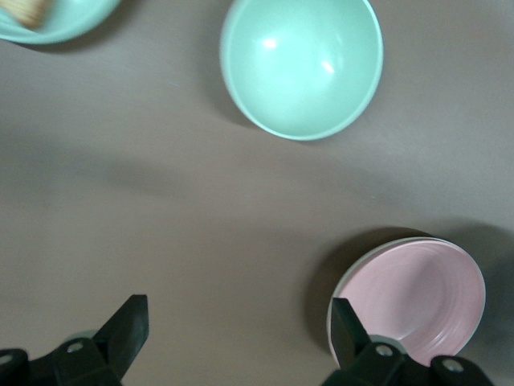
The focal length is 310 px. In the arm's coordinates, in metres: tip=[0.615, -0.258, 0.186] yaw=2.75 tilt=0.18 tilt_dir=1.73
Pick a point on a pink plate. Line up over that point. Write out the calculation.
Pink plate: at (409, 301)
Where the gripper would land: (234, 212)
Offset right in the image ≈ 0.212 m
Offset up in the image ≈ -0.122 m
Image right, in the arm's axes = (cos(yaw), sin(yaw)) = (cos(2.75), sin(2.75)) = (-0.924, 0.382)
Image up, in the arm's axes = (-sin(yaw), cos(yaw)) = (-0.382, -0.924)
Move = offset right * image right + offset up * image up = 0.212 * (-0.924, 0.382) + (-0.122) * (-0.382, -0.924) = (-0.149, 0.194) m
Goal = tip + move = (0.615, -0.258) + (-0.149, 0.194) = (0.466, -0.064) m
Distance to move = sqrt((-0.149)^2 + 0.194^2) = 0.245 m
Lined up before the move (within 0.02 m)? 0.245 >= 0.02, so no
